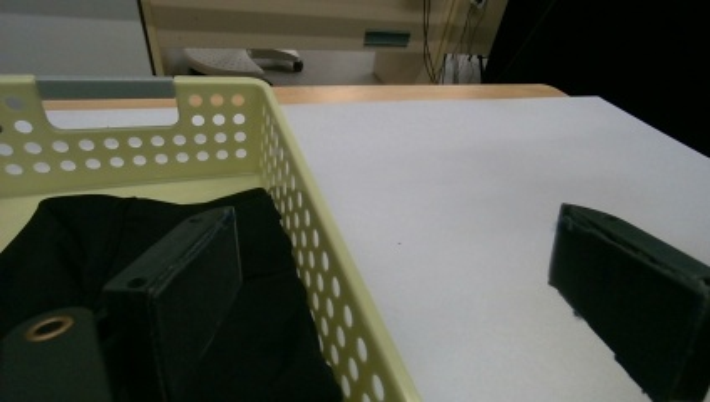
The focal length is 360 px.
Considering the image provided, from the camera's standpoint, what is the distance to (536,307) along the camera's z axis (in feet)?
0.84

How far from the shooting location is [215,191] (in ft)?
0.96

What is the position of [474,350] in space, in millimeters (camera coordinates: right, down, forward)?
(73, 92, 223)

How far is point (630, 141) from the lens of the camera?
0.50 meters

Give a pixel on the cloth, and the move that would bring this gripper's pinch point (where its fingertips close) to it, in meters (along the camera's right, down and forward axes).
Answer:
(92,233), offset (-0.166, 0.012, 0.101)

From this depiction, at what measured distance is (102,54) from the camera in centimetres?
115.3

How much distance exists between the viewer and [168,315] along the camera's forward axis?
62 mm

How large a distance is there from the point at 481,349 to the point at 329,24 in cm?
142.0

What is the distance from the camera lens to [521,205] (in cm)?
34.7

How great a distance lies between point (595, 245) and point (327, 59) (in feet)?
7.70

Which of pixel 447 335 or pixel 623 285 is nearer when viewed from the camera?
pixel 623 285

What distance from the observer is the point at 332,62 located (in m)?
2.21

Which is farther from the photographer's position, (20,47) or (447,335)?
(20,47)

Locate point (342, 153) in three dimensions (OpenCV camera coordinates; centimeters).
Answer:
(-1.3, -4.9, 36.9)

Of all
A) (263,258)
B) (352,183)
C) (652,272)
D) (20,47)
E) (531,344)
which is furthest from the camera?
(20,47)

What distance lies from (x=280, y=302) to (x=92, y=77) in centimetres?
19.9

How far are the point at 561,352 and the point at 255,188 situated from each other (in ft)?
0.82

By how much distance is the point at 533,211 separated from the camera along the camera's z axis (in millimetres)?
342

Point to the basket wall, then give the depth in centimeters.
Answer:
[318, 208], 17.8 centimeters
